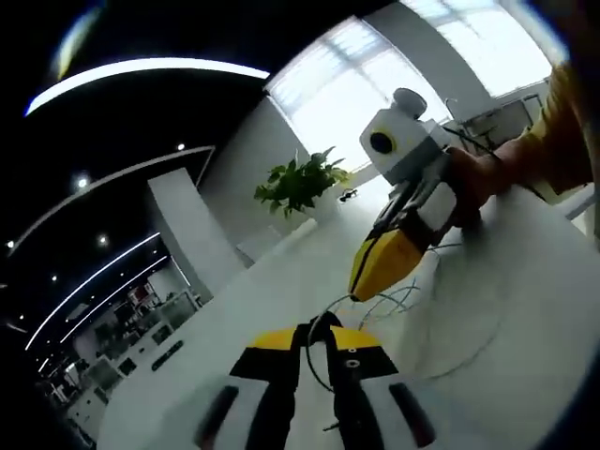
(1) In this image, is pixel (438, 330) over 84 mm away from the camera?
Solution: Yes
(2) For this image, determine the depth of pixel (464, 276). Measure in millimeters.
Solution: Around 130 mm.
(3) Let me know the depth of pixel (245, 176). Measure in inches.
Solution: Somewhere near 117.8 in.
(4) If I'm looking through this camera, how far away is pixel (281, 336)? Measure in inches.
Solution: 3.7 in.
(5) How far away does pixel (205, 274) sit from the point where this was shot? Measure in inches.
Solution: Somewhere near 94.1 in.
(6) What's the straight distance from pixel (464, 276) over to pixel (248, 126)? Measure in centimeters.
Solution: Approximately 314.6 cm.
